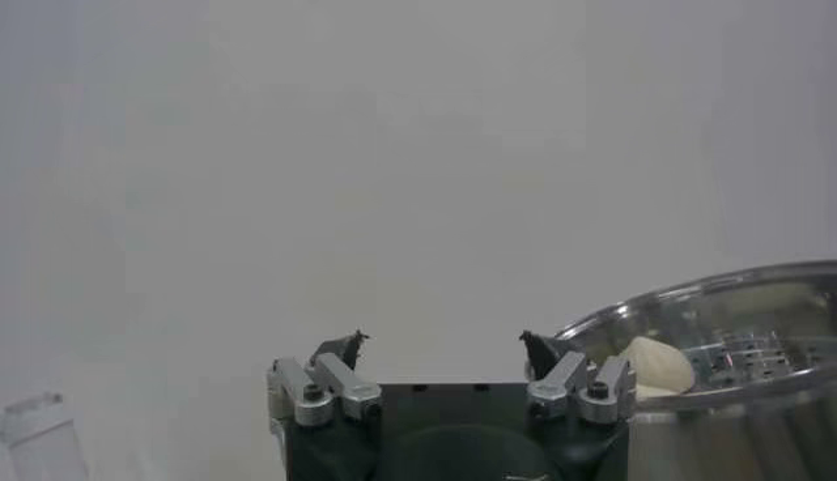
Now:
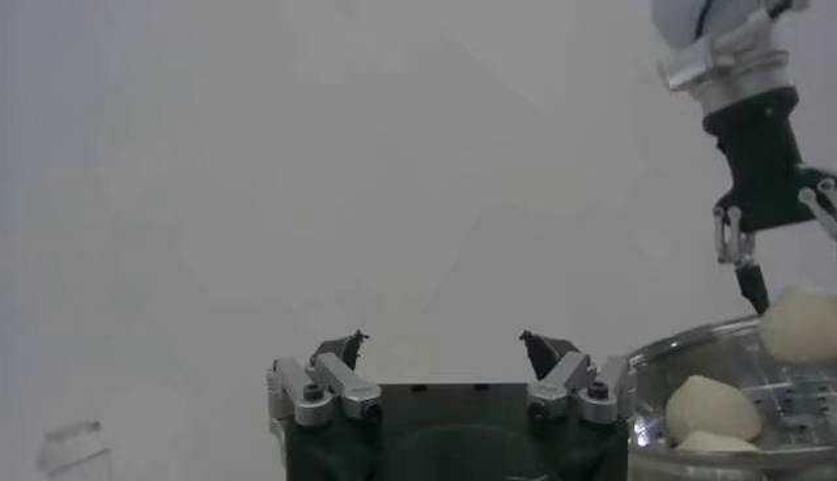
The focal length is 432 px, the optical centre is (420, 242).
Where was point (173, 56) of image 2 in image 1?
[128, 18]
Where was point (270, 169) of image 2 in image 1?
[234, 139]
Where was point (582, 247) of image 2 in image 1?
[544, 220]
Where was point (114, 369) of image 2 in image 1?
[75, 341]
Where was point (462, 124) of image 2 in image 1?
[429, 97]
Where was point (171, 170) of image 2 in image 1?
[130, 138]
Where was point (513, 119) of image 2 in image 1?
[479, 93]
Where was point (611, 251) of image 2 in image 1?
[571, 224]
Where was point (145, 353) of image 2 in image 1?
[108, 325]
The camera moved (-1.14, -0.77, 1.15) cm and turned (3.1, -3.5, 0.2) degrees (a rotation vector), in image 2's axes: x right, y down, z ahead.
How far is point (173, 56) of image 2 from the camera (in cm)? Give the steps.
In image 1: (128, 18)
Lens distortion: small
Without the rotation = (128, 18) rotated by (-3.1, 3.5, -0.2) degrees = (171, 55)
Shift in x = 171 - 173 = -2 px, too small to triangulate
Estimated depth: about 66.2 cm
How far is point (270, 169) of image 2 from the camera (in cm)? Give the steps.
In image 1: (234, 139)
Lens distortion: small
Without the rotation = (234, 139) rotated by (-3.1, 3.5, -0.2) degrees = (266, 166)
Shift in x = 266 - 270 = -4 px, too small to triangulate
Estimated depth: about 66.5 cm
